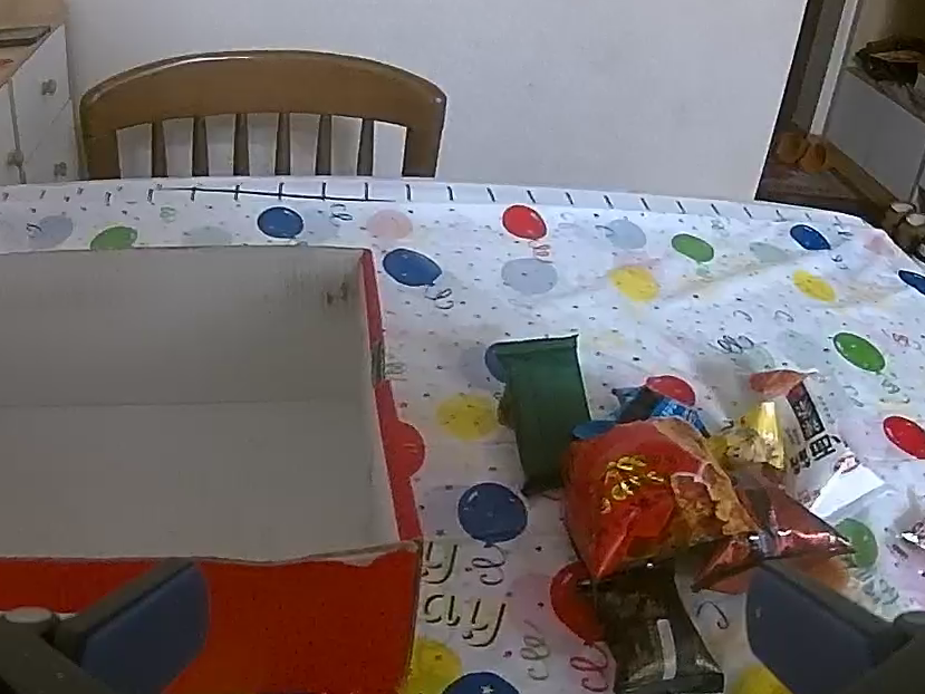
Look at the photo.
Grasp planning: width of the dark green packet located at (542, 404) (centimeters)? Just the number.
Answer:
5.0
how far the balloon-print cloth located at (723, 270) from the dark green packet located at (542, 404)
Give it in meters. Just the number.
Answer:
0.298
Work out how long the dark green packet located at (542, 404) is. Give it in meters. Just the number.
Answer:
0.086
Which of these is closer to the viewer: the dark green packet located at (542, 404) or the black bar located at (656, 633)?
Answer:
black bar
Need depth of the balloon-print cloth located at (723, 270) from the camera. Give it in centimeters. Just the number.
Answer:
69.1
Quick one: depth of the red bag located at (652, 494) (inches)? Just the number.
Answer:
14.8
